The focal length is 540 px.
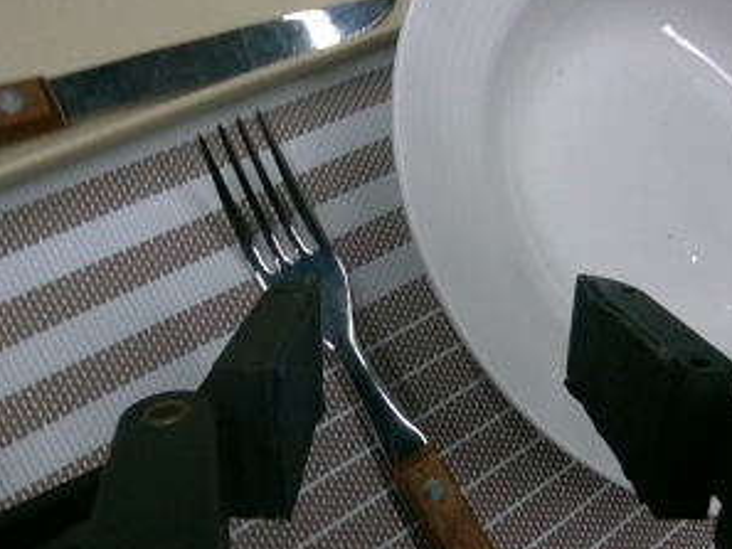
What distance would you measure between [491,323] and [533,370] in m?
0.02

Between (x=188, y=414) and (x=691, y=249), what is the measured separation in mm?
177

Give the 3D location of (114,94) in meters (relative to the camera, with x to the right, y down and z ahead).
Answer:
(-0.069, -0.050, 0.153)

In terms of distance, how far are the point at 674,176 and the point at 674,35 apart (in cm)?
5.5

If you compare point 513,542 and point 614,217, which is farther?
point 614,217

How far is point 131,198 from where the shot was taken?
0.15 m

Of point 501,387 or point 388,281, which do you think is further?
point 388,281

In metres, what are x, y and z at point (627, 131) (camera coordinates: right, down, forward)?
(0.094, -0.051, 0.187)

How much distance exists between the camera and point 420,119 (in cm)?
14.2

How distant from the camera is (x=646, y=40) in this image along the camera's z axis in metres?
0.19

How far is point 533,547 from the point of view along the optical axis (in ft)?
0.52

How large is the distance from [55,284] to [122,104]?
0.05 metres

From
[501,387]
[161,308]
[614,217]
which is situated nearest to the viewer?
[501,387]

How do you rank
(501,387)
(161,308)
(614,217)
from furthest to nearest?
(614,217) → (161,308) → (501,387)

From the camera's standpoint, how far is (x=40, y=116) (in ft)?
0.48

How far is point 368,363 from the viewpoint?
6.19 inches

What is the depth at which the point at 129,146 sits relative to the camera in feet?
0.52

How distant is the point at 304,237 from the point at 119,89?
0.07m

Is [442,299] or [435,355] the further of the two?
[435,355]

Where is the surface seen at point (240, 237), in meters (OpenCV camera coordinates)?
(-0.036, -0.011, 0.156)

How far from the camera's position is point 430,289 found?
0.549ft

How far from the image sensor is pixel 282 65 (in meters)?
0.16

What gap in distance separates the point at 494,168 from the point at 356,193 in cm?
4.3
